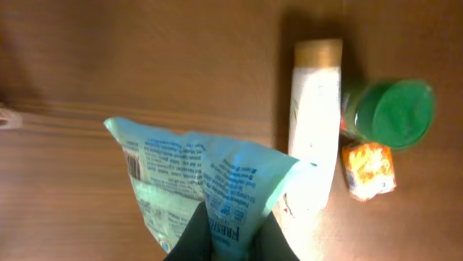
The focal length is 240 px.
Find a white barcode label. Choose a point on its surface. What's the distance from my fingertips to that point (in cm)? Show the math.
Where the fingertips would meet: pixel (228, 216), depth ≈ 9.5 cm
White barcode label: pixel (134, 170), depth ≈ 11.8 cm
Ahead = object depth − fingertip depth = 11.8 − 9.5 = 2.3 cm
Right of the fingertips ≈ -4.8 cm
Down from the fingertips ≈ -1.4 cm
Straight-line distance = √(ahead² + right² + down²) = √(2.3² + (-4.8)² + (-1.4)²) = 5.5 cm
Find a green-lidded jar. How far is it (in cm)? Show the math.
Pixel: (388, 107)
Opposite edges: (387, 80), (387, 146)
Size in pixels = 146 − 80 = 66 px
Physical size ≈ 6.6 cm
Distance from the camera = focal length × physical size / size in pixels = 240 × 6.6 / 66 = 24.0 cm
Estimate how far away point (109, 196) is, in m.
0.279
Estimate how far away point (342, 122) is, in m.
0.271
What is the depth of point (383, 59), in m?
0.295
